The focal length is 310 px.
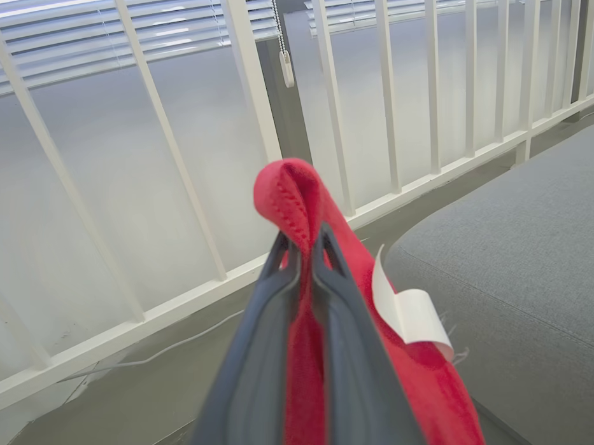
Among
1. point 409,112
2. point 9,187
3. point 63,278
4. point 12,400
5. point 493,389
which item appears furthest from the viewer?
point 409,112

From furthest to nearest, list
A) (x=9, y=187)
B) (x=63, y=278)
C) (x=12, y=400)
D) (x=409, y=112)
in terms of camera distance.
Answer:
1. (x=409, y=112)
2. (x=63, y=278)
3. (x=9, y=187)
4. (x=12, y=400)

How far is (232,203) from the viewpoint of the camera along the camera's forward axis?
961mm

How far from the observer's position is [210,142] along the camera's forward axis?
2.809 ft

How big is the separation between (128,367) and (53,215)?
43.4cm

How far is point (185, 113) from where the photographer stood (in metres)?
0.793

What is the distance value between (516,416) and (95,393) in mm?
887

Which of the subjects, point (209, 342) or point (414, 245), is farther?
point (209, 342)

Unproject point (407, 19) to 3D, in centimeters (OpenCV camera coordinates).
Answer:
(32.4, -59.9, 88.1)

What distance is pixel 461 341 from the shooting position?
49.6 cm

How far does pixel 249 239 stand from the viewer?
1022 millimetres

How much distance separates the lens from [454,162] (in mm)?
1111

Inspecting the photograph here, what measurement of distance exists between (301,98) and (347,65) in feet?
0.635

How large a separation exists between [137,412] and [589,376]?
2.684 feet

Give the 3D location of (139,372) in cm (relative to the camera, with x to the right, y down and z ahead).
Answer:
(-40.5, 38.6, 79.2)

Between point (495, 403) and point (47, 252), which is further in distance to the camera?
point (47, 252)

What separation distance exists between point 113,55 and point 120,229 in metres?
0.453

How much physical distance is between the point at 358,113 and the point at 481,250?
597mm

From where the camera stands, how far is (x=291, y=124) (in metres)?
0.848

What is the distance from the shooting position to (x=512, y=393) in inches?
17.64

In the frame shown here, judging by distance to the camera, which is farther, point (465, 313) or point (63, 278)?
point (63, 278)

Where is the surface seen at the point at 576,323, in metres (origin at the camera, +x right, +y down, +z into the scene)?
(0.360, 0.130, 0.390)

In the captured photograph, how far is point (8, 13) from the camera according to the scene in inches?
17.65
